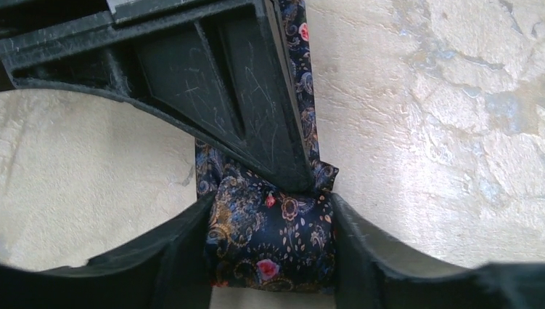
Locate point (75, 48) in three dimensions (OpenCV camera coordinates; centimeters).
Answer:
(-6.9, -3.7, 11.3)

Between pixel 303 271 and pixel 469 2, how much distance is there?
0.599ft

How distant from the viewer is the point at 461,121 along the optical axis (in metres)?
0.16

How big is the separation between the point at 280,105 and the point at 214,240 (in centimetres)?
5.7

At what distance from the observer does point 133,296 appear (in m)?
0.07

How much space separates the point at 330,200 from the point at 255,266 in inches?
1.59

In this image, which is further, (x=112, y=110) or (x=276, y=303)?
(x=112, y=110)

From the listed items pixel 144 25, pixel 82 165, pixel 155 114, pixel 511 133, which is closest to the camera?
pixel 144 25

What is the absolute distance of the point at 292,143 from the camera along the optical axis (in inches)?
4.86

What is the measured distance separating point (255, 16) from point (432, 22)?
129 millimetres

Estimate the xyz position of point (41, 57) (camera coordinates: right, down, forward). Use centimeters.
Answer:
(-8.3, -3.5, 11.6)

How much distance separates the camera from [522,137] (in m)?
0.15

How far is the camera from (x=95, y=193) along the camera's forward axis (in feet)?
0.57

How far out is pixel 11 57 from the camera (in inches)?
4.61

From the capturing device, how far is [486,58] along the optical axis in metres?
0.17

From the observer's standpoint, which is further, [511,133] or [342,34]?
[342,34]

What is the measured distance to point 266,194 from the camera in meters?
0.13

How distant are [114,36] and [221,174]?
0.07 metres

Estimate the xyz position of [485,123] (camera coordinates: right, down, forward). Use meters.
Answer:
(0.112, -0.016, 0.157)

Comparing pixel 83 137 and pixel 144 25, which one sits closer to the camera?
pixel 144 25

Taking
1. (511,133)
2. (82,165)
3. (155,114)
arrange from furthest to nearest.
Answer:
(82,165) > (511,133) > (155,114)

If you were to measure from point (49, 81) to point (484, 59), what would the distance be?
0.688 feet

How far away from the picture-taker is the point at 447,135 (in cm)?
15.8
